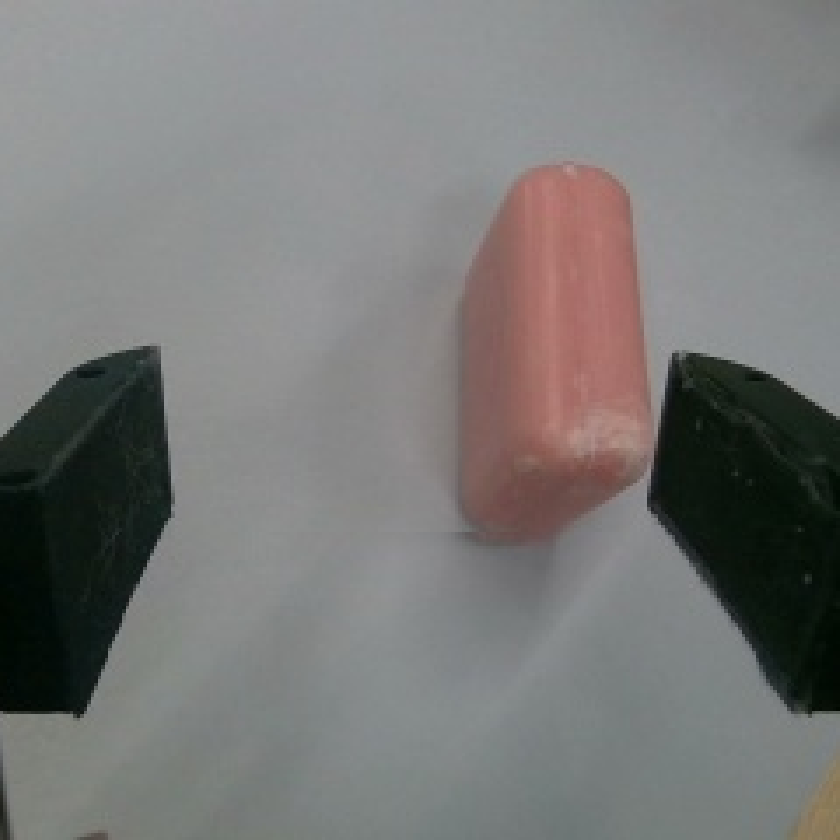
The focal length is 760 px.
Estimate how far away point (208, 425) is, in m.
0.196
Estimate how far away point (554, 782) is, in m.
0.173
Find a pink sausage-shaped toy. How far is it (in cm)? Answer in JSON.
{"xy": [558, 418], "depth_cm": 14.9}
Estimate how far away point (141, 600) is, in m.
0.177
